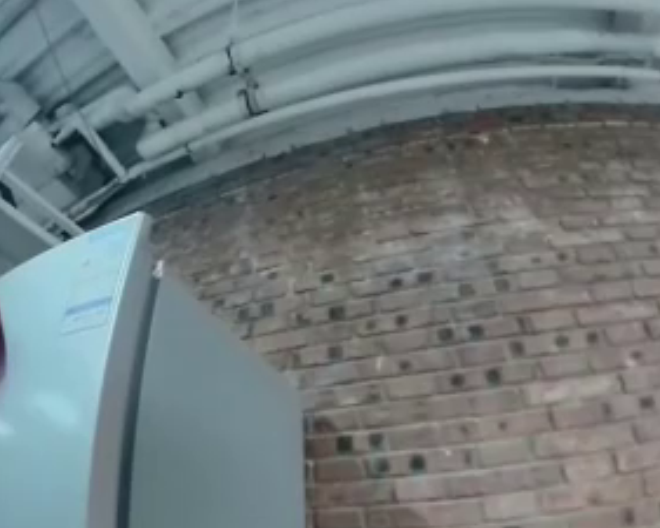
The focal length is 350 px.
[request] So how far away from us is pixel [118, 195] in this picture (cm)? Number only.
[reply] 169.9
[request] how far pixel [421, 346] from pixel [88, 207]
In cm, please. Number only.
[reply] 159.2
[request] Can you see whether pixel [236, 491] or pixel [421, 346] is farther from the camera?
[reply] pixel [421, 346]
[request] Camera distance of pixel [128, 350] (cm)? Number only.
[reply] 29.4
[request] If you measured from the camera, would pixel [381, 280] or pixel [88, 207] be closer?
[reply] pixel [381, 280]
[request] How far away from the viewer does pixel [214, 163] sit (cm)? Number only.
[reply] 160.7
